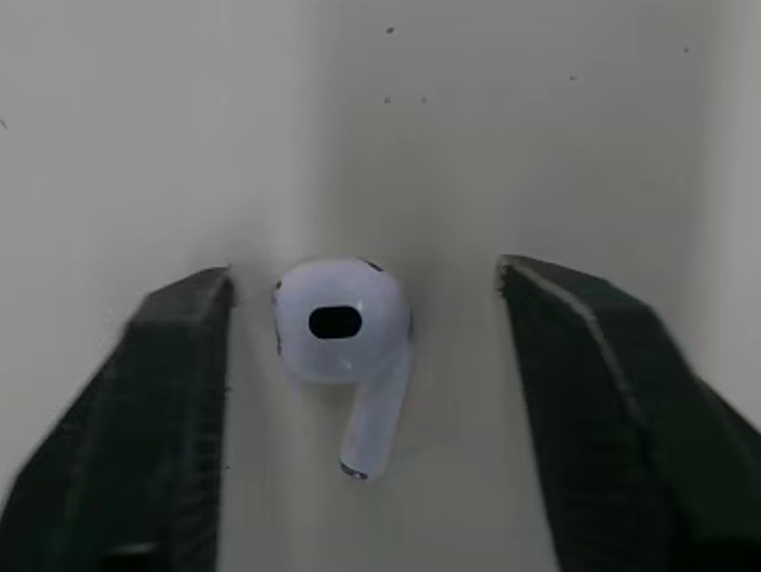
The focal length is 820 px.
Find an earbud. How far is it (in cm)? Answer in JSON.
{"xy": [343, 331], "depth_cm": 10.0}
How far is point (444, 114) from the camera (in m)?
0.101
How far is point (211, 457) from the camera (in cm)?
7.8
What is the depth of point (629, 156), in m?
0.102
